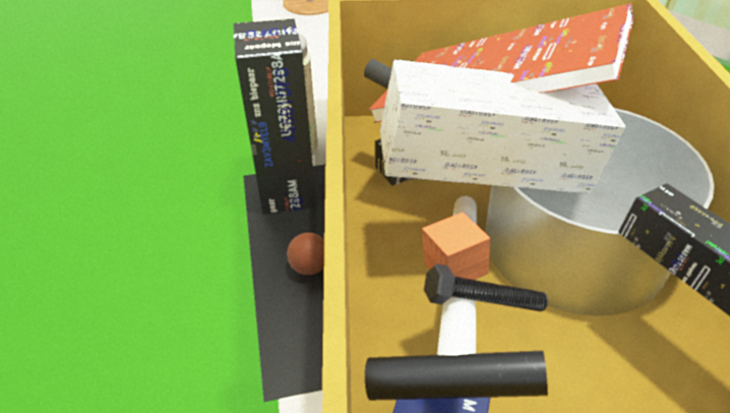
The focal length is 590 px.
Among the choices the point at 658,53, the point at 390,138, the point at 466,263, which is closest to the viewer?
the point at 466,263

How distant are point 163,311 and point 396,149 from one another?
139.2cm

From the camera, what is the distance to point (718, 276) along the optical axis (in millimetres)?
419

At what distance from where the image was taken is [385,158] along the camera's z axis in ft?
1.710

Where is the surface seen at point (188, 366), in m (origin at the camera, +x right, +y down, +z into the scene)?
(-0.465, 0.423, 1.567)

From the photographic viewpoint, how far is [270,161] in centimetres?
63.3

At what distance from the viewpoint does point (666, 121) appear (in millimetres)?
673

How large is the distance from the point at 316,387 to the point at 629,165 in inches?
16.39

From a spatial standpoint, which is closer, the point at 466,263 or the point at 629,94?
the point at 466,263

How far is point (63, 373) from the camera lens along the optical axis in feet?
5.110

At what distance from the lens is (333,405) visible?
0.321 metres

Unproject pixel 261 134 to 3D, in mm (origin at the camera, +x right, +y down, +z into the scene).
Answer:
(-106, -74, 609)

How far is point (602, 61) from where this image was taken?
484 mm

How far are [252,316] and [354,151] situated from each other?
1.042m

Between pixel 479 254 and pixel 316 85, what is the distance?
0.520m

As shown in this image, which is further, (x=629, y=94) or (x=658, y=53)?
(x=629, y=94)

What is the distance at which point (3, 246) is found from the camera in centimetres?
190.1
